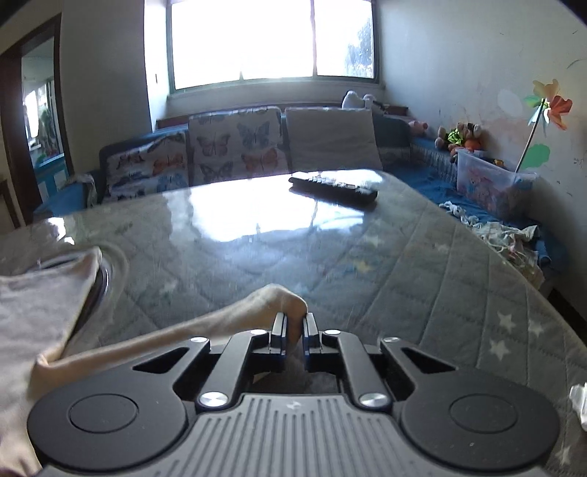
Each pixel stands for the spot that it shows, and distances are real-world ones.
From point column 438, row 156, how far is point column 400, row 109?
Roughly 82.7 cm

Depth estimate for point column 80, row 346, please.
Roughly 18.1 cm

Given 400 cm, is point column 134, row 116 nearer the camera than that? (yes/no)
Yes

